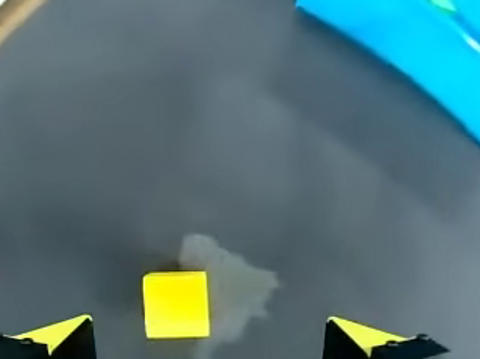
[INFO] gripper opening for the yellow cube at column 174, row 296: 0.030 meters.
